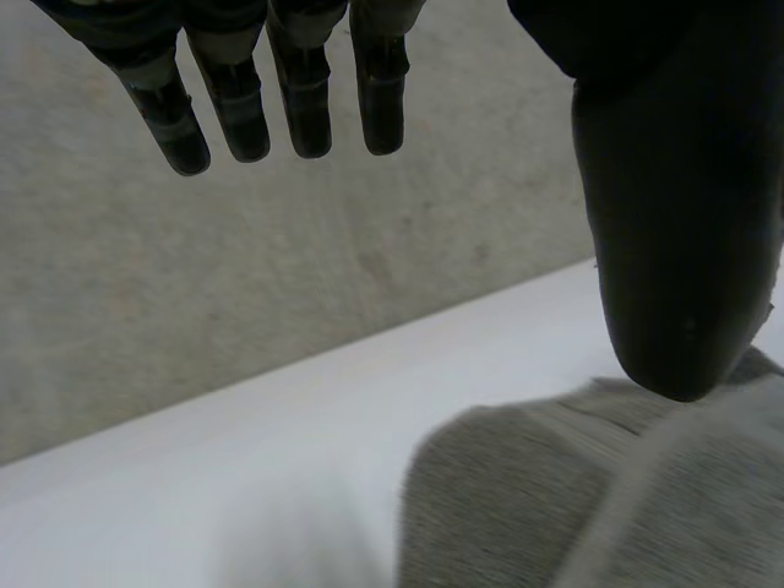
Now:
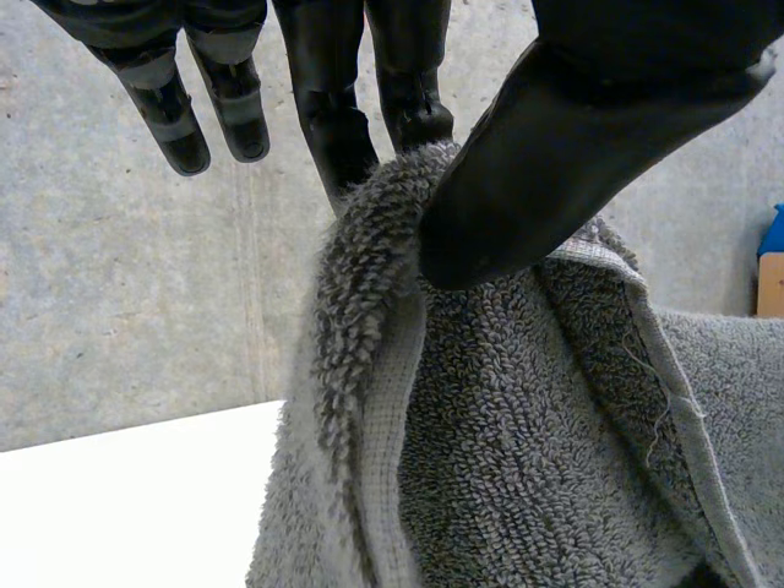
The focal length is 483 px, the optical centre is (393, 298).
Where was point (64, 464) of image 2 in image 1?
[225, 407]
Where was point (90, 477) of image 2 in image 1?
[250, 414]
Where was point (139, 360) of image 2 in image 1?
[261, 314]
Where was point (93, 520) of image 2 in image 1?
[269, 443]
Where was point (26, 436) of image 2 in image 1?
[187, 390]
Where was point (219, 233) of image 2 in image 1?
[306, 186]
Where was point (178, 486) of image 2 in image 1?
[327, 411]
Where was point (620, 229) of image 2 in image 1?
hidden
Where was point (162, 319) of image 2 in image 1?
[272, 274]
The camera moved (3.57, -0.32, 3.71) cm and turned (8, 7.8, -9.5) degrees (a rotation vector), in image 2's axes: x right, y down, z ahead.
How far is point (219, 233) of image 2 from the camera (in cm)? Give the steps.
Same point in image 1: (306, 186)
Lens distortion: small
With the camera's turn undone = (306, 186) rotated by (-8, -7.8, 9.5) degrees = (254, 234)
Parallax in x = 254 − 219 = 35 px
Pixels from centre = 254 − 393 = -139 px
Depth = (focal length × move right − pixels from centre × move ahead) / parallax = (483 × 3.57 − (-139) × 3.71) / 35 = (1724.31 − (-515.69)) / 35 = 2240 / 35 = 64.0 cm
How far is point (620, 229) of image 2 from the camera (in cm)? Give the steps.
Same point in image 1: hidden, so can't triangulate
Depth by eye ≈ 95.5 cm
